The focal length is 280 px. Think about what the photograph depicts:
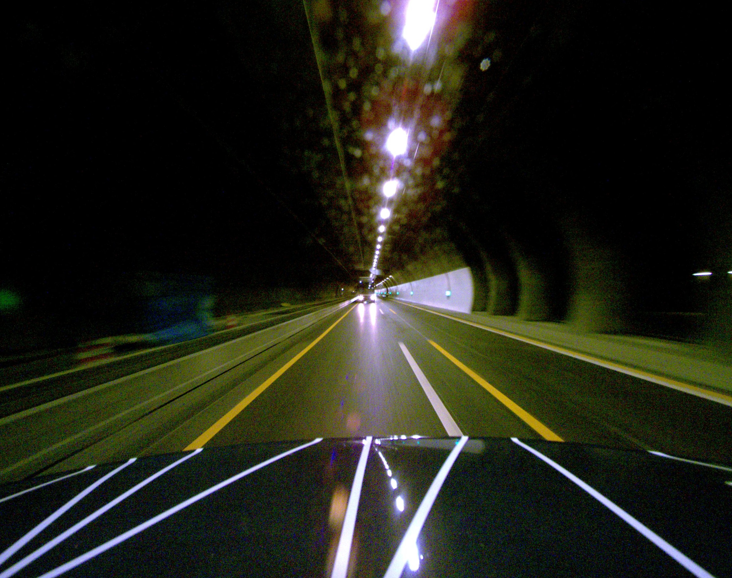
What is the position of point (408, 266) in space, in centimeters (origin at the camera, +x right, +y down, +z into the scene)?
(558, -306, 3733)

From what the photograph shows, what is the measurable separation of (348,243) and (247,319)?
12167mm

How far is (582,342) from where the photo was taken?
805 cm

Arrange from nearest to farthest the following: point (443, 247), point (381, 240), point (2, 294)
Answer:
point (2, 294), point (443, 247), point (381, 240)

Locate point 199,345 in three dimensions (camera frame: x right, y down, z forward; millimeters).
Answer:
(-5593, 1910, 9559)

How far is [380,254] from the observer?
43061mm

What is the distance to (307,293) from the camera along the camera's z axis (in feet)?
152

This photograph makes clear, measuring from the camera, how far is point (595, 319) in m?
7.99

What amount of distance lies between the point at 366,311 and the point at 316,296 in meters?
31.4

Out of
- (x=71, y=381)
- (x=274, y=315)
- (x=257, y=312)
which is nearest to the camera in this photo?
(x=71, y=381)

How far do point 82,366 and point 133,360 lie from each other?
45.9 inches

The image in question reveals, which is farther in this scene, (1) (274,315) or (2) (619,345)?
(1) (274,315)

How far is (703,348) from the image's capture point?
616 centimetres

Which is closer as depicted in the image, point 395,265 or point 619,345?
point 619,345

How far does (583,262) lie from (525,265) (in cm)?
318

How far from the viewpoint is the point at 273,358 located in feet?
24.3

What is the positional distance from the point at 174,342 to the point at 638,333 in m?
14.1

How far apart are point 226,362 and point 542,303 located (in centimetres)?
1170

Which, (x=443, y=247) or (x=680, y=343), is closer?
(x=680, y=343)

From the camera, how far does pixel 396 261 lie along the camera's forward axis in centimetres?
4124

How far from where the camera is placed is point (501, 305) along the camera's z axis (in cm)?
1472

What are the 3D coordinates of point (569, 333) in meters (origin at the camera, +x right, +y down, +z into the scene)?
(6.49, 1.41, 8.88)

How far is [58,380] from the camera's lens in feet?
19.6
